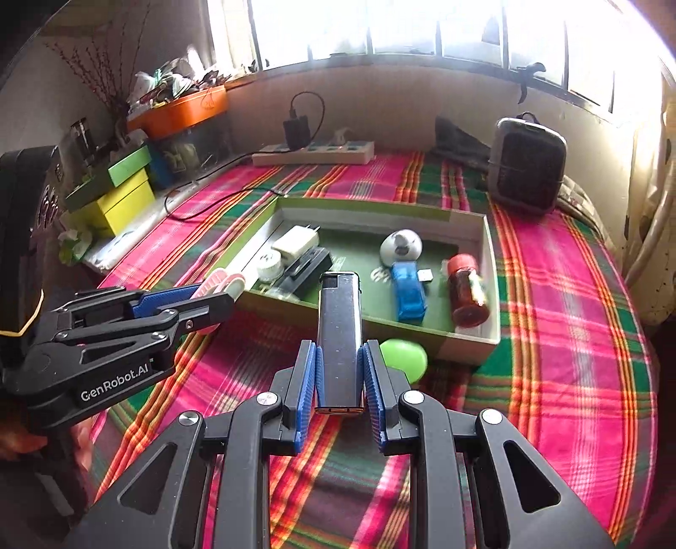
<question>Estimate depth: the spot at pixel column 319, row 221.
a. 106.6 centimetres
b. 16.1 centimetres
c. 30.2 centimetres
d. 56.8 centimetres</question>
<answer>c.</answer>
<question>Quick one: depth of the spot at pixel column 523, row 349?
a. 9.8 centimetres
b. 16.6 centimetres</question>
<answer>b.</answer>
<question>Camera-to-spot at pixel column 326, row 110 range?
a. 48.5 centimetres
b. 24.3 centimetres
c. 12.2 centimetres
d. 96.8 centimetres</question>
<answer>a.</answer>
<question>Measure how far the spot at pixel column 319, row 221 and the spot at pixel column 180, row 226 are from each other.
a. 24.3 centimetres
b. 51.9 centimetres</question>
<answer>a.</answer>
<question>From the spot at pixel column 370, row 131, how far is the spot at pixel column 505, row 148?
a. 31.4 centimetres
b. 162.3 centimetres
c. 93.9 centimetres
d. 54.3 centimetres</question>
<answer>a.</answer>
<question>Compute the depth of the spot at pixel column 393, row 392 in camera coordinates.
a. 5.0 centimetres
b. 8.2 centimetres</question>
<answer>b.</answer>
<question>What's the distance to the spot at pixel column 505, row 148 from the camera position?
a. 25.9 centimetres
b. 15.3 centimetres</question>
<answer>a.</answer>
